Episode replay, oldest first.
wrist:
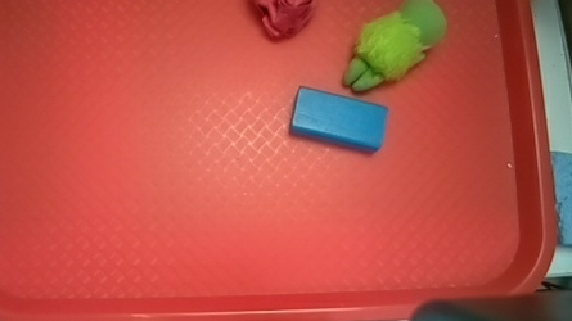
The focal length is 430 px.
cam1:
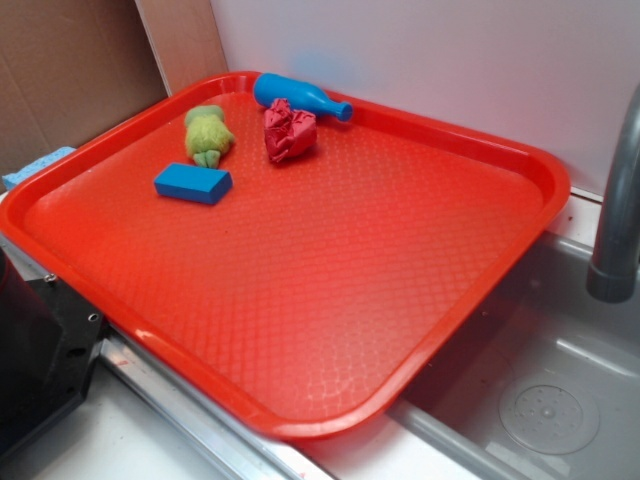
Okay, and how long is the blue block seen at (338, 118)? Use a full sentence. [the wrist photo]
The longest measurement of the blue block seen at (338, 118) is around 62 mm.
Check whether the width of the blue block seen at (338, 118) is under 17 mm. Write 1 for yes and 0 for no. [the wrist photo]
0
